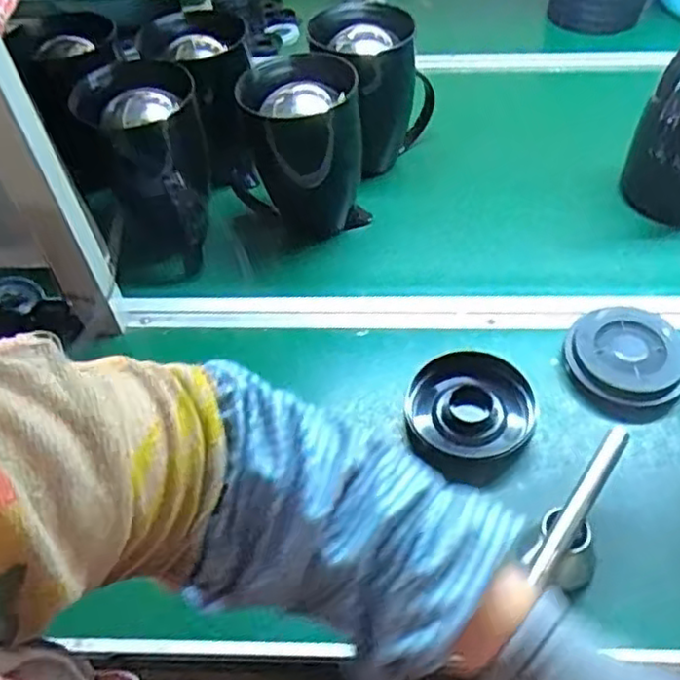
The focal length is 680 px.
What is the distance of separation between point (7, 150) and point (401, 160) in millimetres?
488

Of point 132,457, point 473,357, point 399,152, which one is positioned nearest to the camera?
point 132,457

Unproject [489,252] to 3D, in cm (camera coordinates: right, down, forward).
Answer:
(18.1, -10.5, 81.3)

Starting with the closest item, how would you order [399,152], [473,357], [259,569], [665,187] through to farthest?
[259,569], [473,357], [665,187], [399,152]

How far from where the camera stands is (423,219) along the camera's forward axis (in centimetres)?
85.1

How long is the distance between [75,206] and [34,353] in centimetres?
39.4

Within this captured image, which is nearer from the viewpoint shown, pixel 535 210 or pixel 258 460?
pixel 258 460

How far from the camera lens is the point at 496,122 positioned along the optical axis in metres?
0.98

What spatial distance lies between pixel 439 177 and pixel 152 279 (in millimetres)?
384

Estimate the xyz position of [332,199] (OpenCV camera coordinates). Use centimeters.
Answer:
(-0.9, -17.6, 85.4)

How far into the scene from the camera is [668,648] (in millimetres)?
514

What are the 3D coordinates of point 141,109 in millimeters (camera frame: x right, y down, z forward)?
(-209, -244, 734)

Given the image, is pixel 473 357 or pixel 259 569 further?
pixel 473 357

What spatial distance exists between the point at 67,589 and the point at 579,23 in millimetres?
1219

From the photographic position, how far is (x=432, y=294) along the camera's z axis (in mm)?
775

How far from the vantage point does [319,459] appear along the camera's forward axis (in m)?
0.36

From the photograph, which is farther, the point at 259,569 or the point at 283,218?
the point at 283,218

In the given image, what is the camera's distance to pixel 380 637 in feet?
1.08

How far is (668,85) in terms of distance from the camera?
0.74 metres

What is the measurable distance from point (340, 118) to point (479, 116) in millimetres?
338

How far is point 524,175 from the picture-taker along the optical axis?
91.2cm

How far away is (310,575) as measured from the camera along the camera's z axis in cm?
34.3

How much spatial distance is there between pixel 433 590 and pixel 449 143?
28.12 inches
